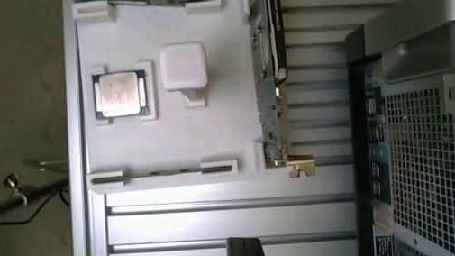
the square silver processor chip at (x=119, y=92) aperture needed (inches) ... 2
